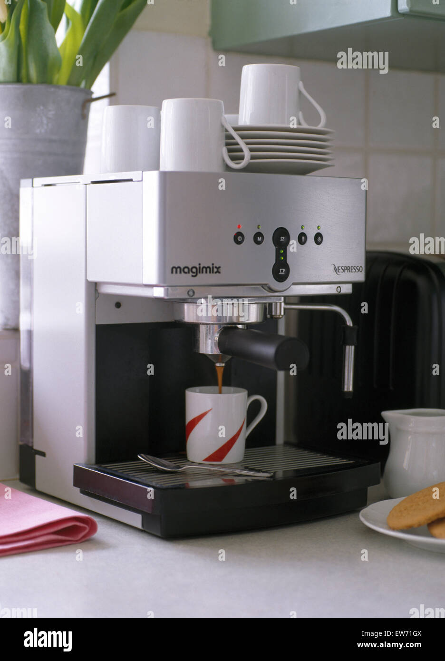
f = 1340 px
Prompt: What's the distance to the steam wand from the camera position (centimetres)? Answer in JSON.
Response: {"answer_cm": 108.4}

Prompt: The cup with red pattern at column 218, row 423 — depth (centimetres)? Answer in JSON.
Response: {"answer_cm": 110.8}

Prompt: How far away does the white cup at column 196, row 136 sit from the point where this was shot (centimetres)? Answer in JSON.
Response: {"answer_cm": 103.7}

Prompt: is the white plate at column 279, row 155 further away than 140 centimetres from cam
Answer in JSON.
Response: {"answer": false}

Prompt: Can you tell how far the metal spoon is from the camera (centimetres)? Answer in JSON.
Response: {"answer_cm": 108.4}

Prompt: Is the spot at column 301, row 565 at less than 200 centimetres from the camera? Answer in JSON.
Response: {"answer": true}

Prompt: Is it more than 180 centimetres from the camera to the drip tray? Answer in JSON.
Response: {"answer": false}

